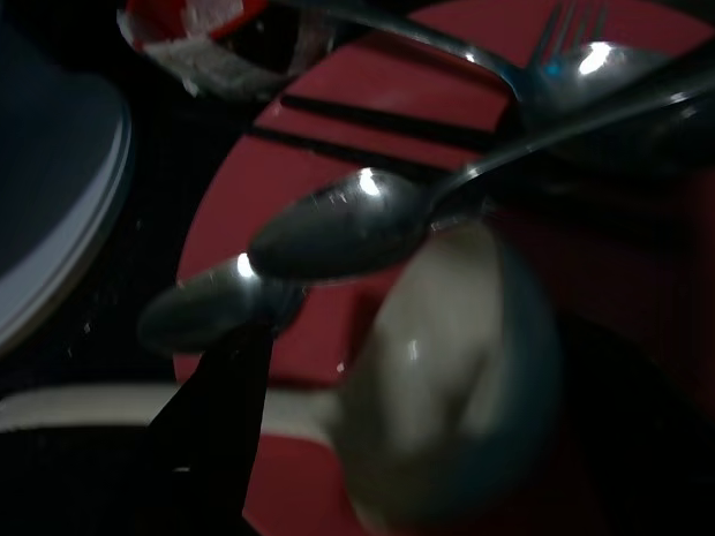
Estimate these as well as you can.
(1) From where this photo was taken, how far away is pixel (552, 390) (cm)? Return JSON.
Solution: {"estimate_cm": 9.1}
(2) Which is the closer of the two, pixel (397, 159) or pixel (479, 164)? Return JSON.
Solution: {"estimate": "pixel (479, 164)"}
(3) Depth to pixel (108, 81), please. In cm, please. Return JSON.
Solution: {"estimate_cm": 27.0}
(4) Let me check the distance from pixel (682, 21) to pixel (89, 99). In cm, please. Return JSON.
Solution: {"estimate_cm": 28.1}
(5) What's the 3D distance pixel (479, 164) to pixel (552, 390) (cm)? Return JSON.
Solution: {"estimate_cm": 7.9}
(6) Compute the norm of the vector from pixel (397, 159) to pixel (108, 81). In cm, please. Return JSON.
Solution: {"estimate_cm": 19.6}
